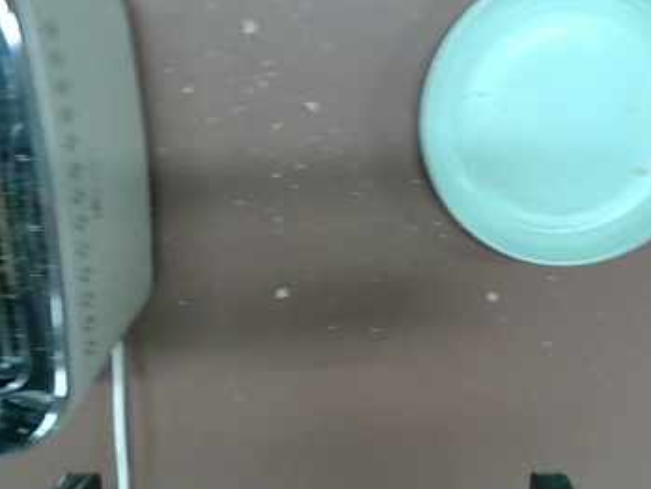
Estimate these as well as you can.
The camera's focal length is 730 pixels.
what's the real distance pixel (400, 178) to pixel (625, 346)
A rough figure will do. Say it as you would aloud.
=> Two hundred fifteen millimetres
For pixel (625, 346) and pixel (599, 43), which is farther from the camera?
=> Pixel (625, 346)
How far is pixel (470, 333) from where the picture was taken? A rough figure will do. Say it as you would aloud.
=> Five hundred thirty-one millimetres
From where this photo was taken, how far away is pixel (235, 314)? A rough figure will do. Say it as you would aloud.
=> Five hundred twenty-eight millimetres
